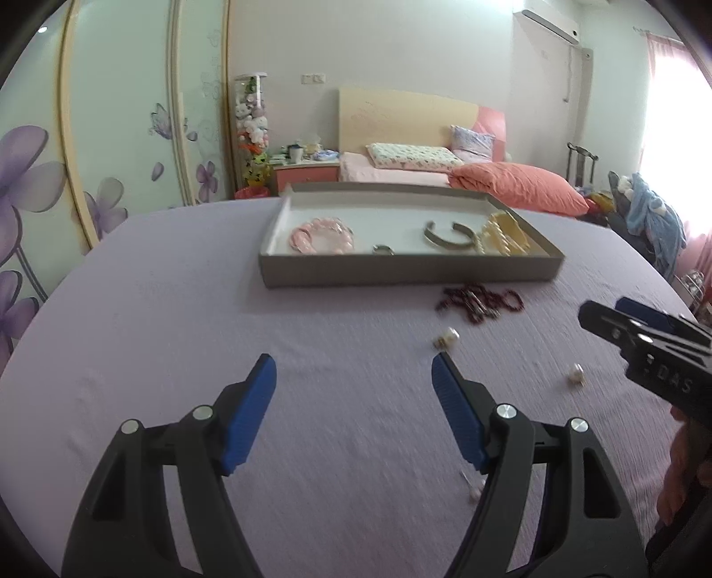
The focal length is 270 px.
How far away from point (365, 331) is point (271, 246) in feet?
0.406

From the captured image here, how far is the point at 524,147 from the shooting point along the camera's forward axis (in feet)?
6.515

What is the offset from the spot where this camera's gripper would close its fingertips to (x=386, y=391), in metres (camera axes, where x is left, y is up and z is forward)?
(-0.020, -0.028, 0.029)

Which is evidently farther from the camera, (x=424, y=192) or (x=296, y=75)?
(x=296, y=75)

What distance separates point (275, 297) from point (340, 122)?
6.491 feet

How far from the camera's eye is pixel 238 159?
1803mm

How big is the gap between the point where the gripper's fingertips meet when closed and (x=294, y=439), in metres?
0.058

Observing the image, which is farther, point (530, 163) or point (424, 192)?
point (530, 163)

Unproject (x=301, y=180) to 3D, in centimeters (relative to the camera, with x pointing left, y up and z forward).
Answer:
(36.4, 75.9, 176.3)

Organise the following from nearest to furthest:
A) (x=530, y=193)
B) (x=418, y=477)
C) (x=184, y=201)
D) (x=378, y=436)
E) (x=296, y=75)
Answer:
(x=418, y=477) < (x=378, y=436) < (x=530, y=193) < (x=184, y=201) < (x=296, y=75)

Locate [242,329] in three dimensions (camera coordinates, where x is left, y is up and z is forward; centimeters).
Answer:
(8.5, -3.0, 19.5)

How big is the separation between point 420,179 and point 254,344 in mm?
1566

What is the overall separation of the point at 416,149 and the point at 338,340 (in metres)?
1.970

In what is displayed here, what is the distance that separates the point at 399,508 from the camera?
0.102m

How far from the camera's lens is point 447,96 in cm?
171.1

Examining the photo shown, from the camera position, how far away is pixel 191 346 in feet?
0.583

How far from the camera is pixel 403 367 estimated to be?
174mm

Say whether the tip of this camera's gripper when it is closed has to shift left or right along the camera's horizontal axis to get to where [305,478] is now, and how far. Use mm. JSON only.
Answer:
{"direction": "left", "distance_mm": 25}

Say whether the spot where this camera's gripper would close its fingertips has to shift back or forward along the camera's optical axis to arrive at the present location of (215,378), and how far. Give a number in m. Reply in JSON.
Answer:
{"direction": "forward", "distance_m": 0.028}

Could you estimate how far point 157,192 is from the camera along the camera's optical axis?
0.954 m

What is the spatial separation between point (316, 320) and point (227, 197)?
2.000 meters

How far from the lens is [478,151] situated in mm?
1837

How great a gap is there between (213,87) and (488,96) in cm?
216.9

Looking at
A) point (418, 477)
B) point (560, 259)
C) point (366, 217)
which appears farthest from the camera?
point (366, 217)

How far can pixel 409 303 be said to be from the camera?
22.4 centimetres

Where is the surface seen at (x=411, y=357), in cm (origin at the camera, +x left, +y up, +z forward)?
(-3.9, -4.6, 18.0)
